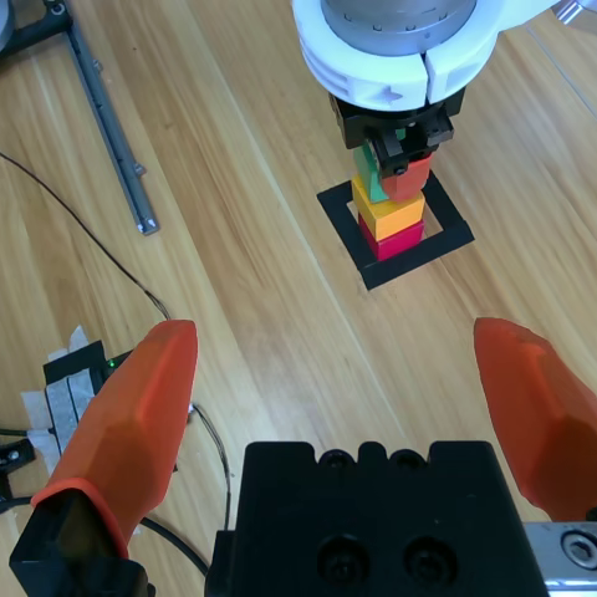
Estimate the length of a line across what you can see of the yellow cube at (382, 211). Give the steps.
True span ~ 4.9 cm
Opposite edges: (356, 205), (418, 221)
Span in the image = sqrt((418 - 356)**2 + (221 - 205)**2) = 64 px
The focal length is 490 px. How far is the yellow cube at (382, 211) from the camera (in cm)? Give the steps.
Depth = focal length * true span / span in the image = 490 * 4.9 / 64 = 37.5 cm
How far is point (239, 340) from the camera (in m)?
0.414
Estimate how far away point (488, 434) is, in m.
0.377
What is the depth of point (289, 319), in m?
0.415
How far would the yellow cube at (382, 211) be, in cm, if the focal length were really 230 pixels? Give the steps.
Depth = focal length * true span / span in the image = 230 * 4.9 / 64 = 17.6 cm
